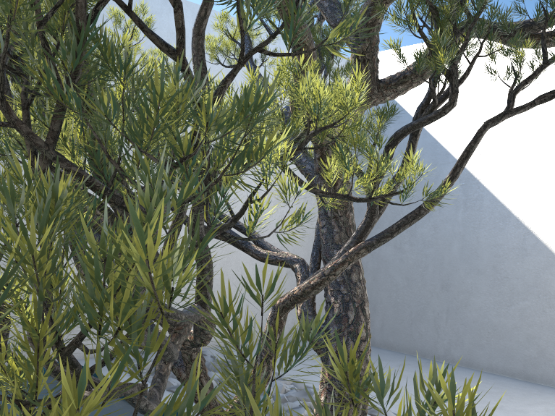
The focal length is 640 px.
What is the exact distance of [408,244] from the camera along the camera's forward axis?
5682 mm

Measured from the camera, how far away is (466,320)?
17.1 feet

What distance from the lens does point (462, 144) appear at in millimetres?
5360

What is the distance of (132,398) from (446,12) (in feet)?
3.48

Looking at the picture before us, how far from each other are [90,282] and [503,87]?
531cm

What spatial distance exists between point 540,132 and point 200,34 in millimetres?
4393

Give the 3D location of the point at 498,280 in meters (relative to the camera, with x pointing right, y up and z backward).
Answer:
(1.74, -0.57, -5.02)

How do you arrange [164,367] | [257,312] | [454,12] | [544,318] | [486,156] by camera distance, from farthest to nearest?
[257,312], [486,156], [544,318], [454,12], [164,367]

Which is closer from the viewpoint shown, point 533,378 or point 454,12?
point 454,12

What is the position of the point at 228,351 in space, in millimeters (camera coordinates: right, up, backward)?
(-26, -76, -335)

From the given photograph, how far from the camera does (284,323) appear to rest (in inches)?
66.5

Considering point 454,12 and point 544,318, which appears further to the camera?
point 544,318

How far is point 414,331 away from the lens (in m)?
5.55

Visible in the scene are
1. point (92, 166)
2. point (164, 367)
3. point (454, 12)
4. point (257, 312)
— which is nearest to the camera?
point (92, 166)

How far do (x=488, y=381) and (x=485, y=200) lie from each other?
143 centimetres

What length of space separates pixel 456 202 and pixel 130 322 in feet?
17.5

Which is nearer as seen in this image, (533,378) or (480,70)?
(533,378)

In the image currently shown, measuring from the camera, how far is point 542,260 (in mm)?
4779

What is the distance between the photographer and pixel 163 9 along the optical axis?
493 cm

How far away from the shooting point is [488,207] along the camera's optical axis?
5.14 m

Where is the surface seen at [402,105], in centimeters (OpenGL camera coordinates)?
(113, 92, -585)

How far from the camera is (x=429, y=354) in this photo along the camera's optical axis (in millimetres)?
5429

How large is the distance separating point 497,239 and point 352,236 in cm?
385
